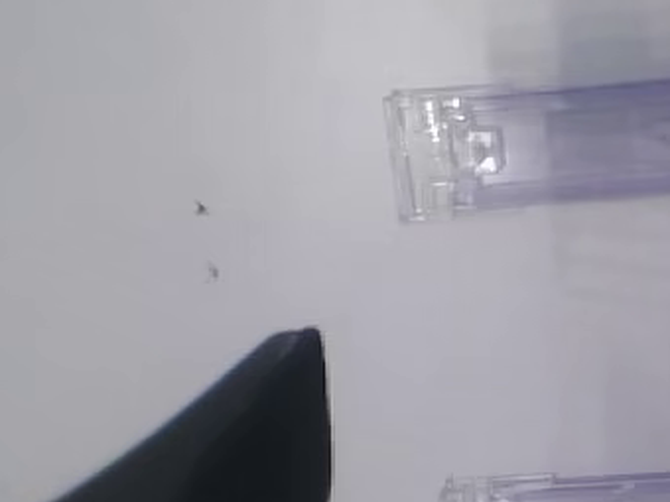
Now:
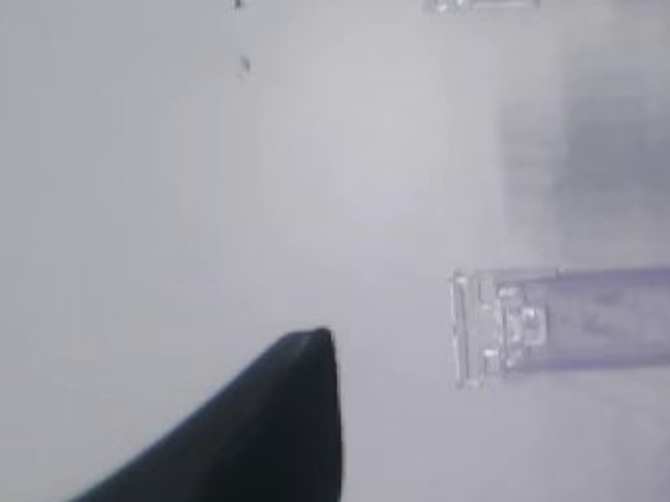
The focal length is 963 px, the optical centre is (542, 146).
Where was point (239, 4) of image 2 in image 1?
[202, 208]
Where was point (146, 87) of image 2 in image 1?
[110, 303]
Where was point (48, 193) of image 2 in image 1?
[17, 410]
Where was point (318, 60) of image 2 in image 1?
[290, 271]
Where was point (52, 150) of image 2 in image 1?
[17, 367]
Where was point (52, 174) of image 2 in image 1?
[19, 391]
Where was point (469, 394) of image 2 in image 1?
out of view
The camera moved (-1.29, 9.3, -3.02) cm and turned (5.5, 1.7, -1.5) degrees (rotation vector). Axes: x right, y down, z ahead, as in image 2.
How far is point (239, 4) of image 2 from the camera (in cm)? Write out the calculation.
Match in image 1: (202, 208)
Lens distortion: small
Corrected for the turn = (202, 208) rotated by (-5.5, -1.7, 1.5) degrees = (163, 293)
Shift in y = 293 - 4 = 289 px
Pixels from centre = 293 - 146 = 147 px
Depth = (focal length * move down - pixels from centre * move ahead) / shift = (963 * 9.3 - 147 * (-3.02)) / 289 = (8955.9 - (-443.94)) / 289 = 9399.84 / 289 = 32.5 cm
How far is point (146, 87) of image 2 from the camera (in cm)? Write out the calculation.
Match in image 1: (110, 303)
Lens distortion: small
Corrected for the turn = (110, 303) rotated by (-5.5, -1.7, 1.5) degrees = (61, 390)
Shift in y = 390 - 87 = 303 px
Pixels from centre = 390 - 146 = 244 px
Depth = (focal length * move down - pixels from centre * move ahead) / shift = (963 * 9.3 - 244 * (-3.02)) / 303 = (8955.9 - (-736.88)) / 303 = 9692.78 / 303 = 32.0 cm
